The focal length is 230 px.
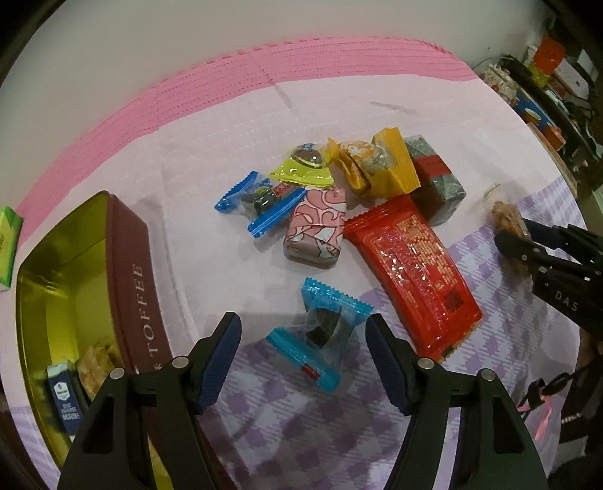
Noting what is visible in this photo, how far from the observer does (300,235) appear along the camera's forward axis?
12.8cm

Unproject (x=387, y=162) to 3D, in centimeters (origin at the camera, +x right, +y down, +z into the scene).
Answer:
(5.3, -5.9, 13.0)

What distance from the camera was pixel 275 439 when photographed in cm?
10.9

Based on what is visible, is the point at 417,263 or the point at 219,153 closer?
the point at 417,263

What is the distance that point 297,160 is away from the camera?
0.144 metres

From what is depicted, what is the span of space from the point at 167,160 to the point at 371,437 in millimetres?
277

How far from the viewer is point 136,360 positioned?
0.289 feet

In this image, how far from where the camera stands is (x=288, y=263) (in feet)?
0.482

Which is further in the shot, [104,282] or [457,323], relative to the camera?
[457,323]

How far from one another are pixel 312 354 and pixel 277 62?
35.0cm

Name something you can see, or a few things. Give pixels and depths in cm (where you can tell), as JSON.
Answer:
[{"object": "light-blue wrapped candy", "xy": [320, 340], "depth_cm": 11.1}, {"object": "small blue packet", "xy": [66, 399]}, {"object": "grey box", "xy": [437, 180], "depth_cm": 13.0}, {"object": "maroon TOFFEE tin", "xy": [131, 272], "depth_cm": 11.6}, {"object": "green box", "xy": [9, 233]}, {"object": "clear biscuit pack", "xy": [95, 365]}]

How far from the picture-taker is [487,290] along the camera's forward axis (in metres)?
0.139

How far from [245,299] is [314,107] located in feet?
0.628

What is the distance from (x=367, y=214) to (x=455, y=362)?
4.74 inches

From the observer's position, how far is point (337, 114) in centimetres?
19.6

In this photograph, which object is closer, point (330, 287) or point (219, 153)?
point (330, 287)

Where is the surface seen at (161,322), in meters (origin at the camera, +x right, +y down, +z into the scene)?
(-0.095, 0.045, 0.132)

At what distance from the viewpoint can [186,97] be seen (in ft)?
0.717
